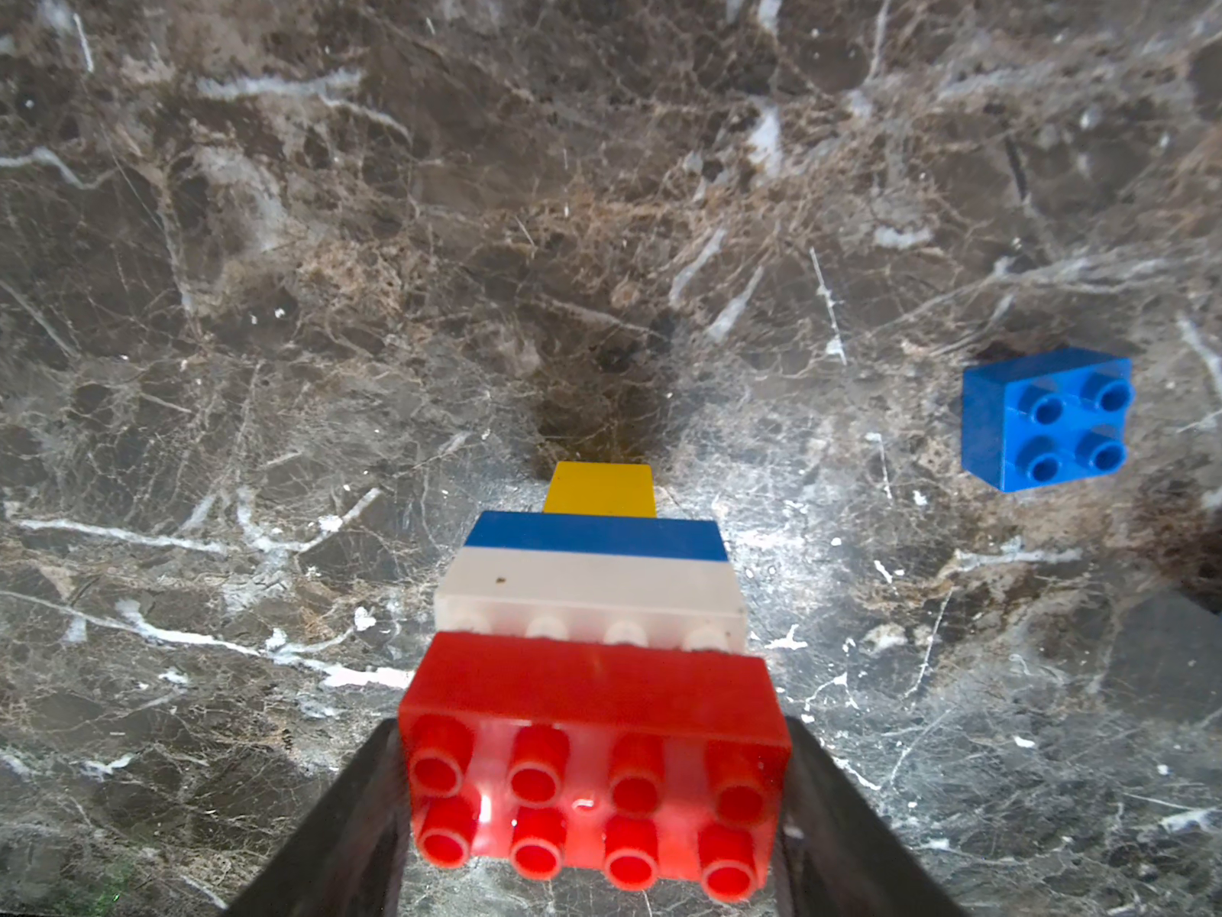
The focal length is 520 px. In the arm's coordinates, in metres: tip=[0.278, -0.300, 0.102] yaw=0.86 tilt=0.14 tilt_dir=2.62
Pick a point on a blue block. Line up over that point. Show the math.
Blue block: pixel (1048, 406)
Spot straight below the gripper: (587, 752)
Offset right in the image: about 0.125 m
Offset up in the image: about 0.045 m
Image right, in the arm's axes = (cos(yaw), sin(yaw)) = (cos(0.86), sin(0.86)) = (0.652, 0.758)
Image up, in the arm's axes = (-sin(yaw), cos(yaw)) = (-0.758, 0.652)
Move = offset right * image right + offset up * image up = 0.125 * (0.652, 0.758) + 0.045 * (-0.758, 0.652) = (0.047, 0.124) m
New position = tip + move = (0.278, -0.300) + (0.047, 0.124) = (0.325, -0.176) m
Length of the move = sqrt(0.047^2 + 0.124^2) = 0.133 m
Lined up to begin with (within 0.02 m)? 0.133 >= 0.02, so no
